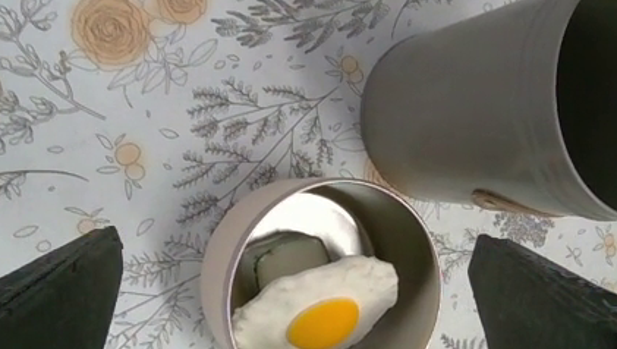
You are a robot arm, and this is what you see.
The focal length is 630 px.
Estimate how far from the lens point (598,123) is.

32.4 cm

Estimate the camera's range to point (208,186).

34.5 cm

Is point (66,118) less than 16 cm from the camera? True or false?

false

please estimate depth for point (535,47)

24.4 cm

If I'm looking through this camera, how far away is point (408,273)?

34.3 cm

i need the depth for point (614,75)

31.4 cm

what's the real distance point (208,186) to point (598,123)

20.8 cm

